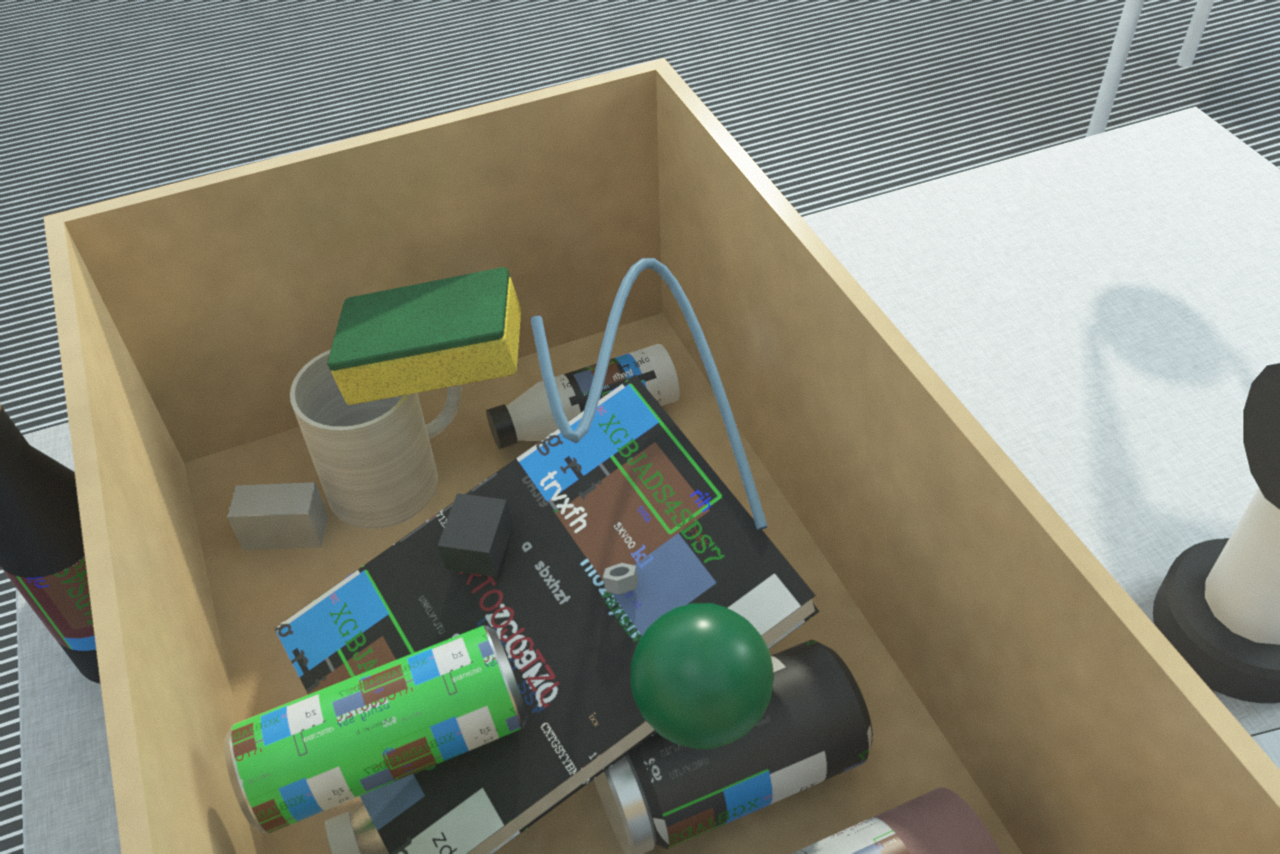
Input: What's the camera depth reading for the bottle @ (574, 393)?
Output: 812 millimetres
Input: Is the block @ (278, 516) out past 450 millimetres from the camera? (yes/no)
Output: Yes
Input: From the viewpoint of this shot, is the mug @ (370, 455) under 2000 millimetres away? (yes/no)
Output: Yes
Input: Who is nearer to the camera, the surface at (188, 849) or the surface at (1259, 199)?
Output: The surface at (188, 849)
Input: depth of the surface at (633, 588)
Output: 591 millimetres
